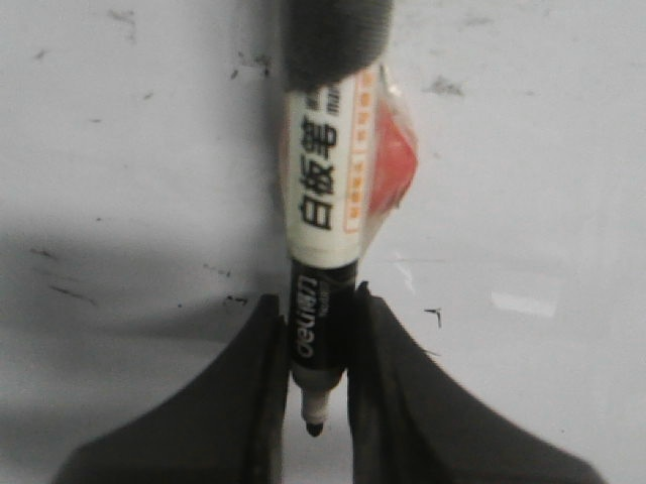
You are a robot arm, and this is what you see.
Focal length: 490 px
Where along the depth axis is the point at column 479, row 108, counting from the camera? -> ~11.0 cm
how far between the point at column 33, row 208 and the point at column 479, row 108 -> ~11.5 cm
Checking: how far is the point at column 62, row 214 from my camera right now? -> ~13.2 cm
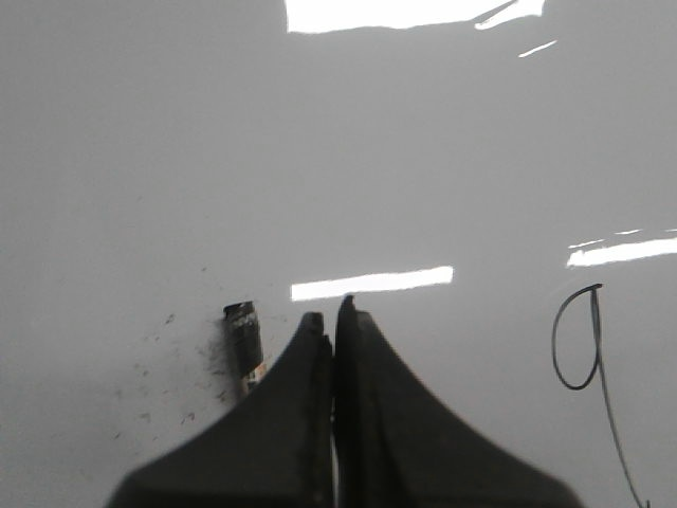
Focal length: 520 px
Where along the depth axis is the point at column 459, row 96, counting from the camera? -> ~42.3 cm
how far between the point at column 335, row 485 and the point at column 181, row 424 -> ~30.8 cm
Checking: how far is the point at column 30, row 265 from my camera right now? -> ~35.5 cm
